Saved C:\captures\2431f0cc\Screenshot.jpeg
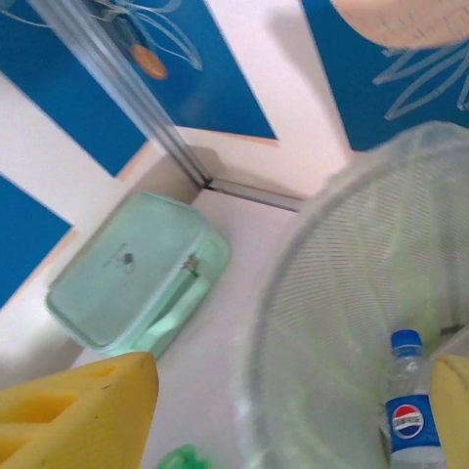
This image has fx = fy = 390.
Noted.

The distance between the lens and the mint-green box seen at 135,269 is fifty-nine centimetres.
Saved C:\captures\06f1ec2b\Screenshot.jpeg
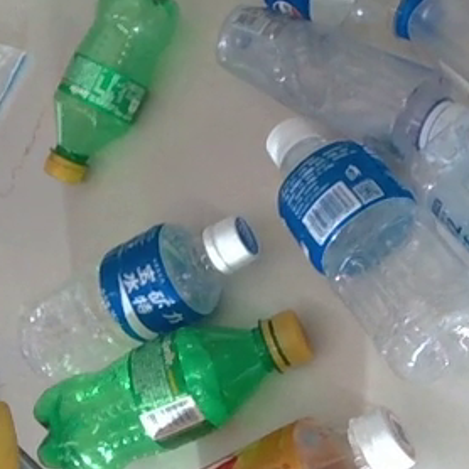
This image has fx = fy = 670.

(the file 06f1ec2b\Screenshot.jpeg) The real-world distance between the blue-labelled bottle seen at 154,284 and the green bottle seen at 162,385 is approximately six centimetres.
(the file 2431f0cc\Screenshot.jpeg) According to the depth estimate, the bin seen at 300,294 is twenty-five centimetres from the camera.
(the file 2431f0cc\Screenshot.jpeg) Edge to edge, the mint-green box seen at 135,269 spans twenty-five centimetres.
